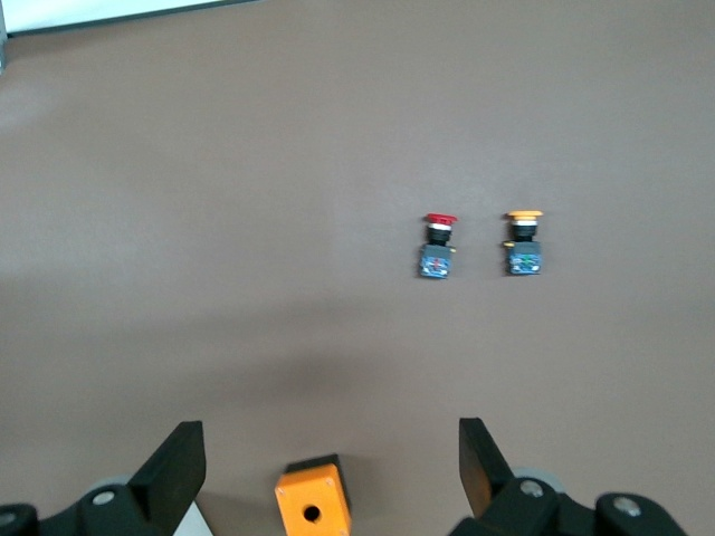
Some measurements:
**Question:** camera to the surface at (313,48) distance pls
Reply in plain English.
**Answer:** The camera depth at the surface at (313,48) is 54.2cm.

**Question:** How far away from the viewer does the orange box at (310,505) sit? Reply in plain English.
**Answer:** The range from the camera to the orange box at (310,505) is 50.8cm.

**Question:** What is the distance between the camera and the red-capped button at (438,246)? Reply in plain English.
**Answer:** The distance between the lens and the red-capped button at (438,246) is 52.5cm.

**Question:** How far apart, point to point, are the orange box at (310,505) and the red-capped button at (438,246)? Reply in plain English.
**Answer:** The straight-line distance between the orange box at (310,505) and the red-capped button at (438,246) is 34.4cm.

